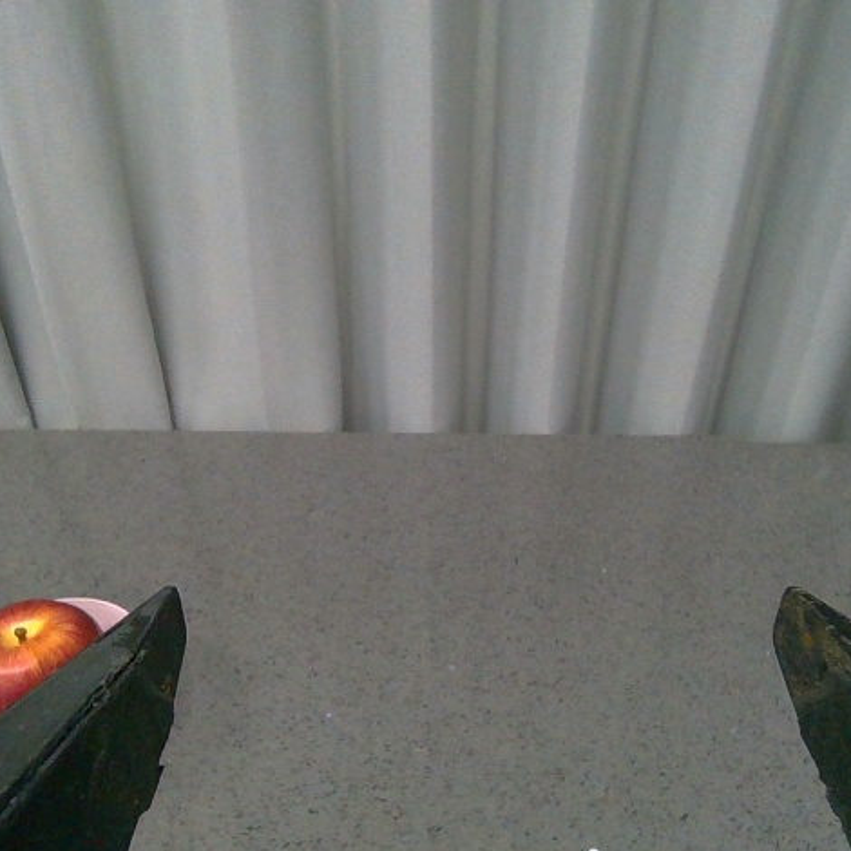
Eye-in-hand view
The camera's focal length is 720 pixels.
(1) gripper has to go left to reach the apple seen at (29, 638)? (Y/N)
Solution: Y
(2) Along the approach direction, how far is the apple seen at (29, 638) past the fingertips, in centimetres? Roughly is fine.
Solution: ~20 cm
